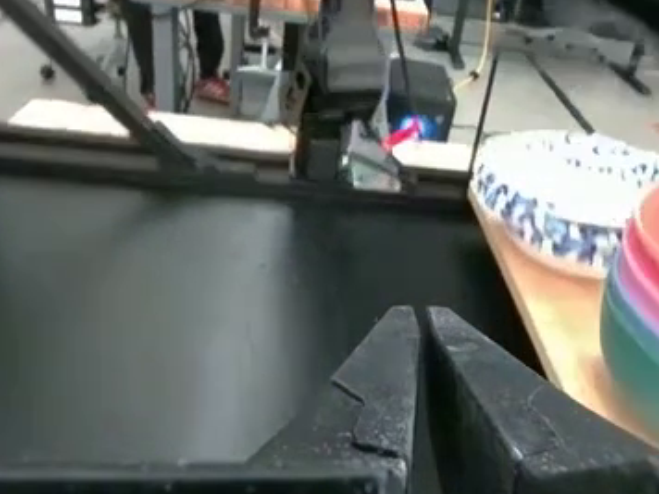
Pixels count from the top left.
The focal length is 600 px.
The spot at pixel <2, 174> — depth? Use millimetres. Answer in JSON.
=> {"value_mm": 598}
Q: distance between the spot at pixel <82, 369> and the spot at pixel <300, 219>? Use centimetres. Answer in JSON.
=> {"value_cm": 25}
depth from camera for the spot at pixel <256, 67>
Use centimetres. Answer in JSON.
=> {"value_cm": 261}
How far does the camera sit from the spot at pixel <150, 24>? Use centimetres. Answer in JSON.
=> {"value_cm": 156}
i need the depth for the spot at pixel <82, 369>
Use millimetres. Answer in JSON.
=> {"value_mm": 401}
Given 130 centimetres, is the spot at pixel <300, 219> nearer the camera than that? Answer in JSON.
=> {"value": true}
